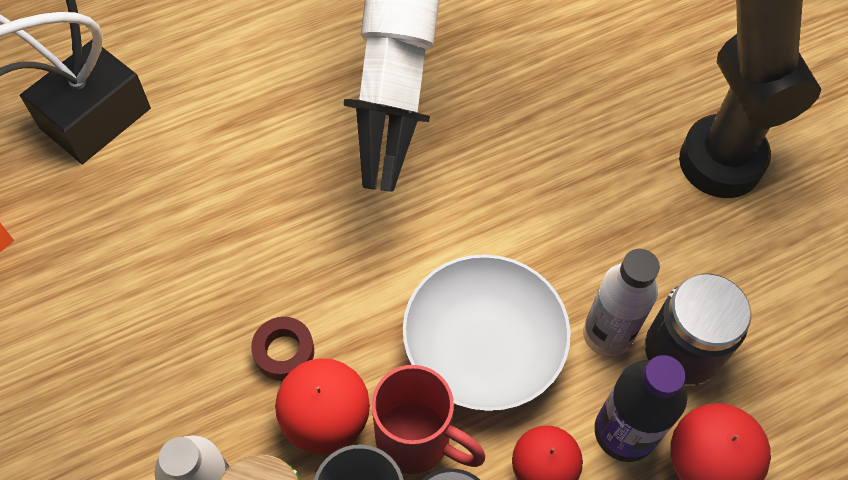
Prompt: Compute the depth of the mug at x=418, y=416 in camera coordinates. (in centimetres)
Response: 86.2 cm

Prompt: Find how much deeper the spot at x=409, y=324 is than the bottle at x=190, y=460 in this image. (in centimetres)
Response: 14.9 cm

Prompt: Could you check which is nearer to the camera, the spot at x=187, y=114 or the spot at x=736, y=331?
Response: the spot at x=736, y=331

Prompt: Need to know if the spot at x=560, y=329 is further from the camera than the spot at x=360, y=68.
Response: no

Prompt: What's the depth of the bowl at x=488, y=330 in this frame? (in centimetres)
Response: 90.2 cm

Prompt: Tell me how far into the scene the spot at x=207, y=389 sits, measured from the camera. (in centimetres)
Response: 87.5 cm

